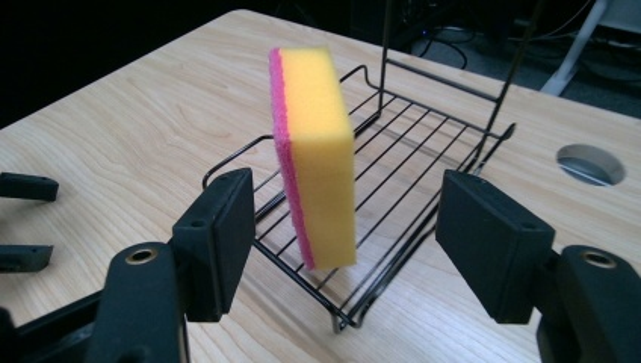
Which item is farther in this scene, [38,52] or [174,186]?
[38,52]

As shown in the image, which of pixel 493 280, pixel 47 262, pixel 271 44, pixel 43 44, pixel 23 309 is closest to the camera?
pixel 493 280

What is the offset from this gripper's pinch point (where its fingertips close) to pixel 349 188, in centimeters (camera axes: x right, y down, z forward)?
(0.4, -0.4, 2.8)

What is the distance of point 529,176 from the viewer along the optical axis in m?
0.28

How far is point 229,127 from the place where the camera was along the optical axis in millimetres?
358

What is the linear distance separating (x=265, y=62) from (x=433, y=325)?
14.73 inches

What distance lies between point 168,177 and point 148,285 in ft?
0.93

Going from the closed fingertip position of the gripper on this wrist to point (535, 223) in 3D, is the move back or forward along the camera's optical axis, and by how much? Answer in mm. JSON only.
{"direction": "back", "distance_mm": 41}

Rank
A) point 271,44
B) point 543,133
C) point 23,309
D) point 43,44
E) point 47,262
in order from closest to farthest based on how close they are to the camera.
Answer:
point 23,309
point 47,262
point 543,133
point 271,44
point 43,44

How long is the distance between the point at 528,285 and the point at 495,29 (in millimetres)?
1624

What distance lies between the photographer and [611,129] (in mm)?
304

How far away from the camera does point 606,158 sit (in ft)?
0.94

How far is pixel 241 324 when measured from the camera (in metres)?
0.22

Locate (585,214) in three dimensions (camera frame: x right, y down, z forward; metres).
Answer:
(0.203, 0.025, 0.249)

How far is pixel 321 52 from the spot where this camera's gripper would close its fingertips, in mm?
81

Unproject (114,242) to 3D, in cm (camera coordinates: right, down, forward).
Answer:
(-17.2, 5.1, 27.3)

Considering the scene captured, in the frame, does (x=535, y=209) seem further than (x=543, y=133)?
No

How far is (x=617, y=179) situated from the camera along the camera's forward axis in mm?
274

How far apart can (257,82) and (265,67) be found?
37mm

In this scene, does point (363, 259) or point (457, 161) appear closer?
point (363, 259)

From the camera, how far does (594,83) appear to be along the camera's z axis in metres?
1.40

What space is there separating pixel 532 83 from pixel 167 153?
160.3 centimetres

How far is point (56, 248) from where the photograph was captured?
10.78 inches

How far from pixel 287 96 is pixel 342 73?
29.3 centimetres

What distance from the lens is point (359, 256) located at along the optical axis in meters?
0.24

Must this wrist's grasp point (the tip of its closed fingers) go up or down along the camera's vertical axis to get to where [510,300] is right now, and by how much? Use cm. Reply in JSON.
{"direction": "down", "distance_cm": 2.0}

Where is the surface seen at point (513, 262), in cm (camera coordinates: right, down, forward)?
(4.2, 1.8, 7.1)
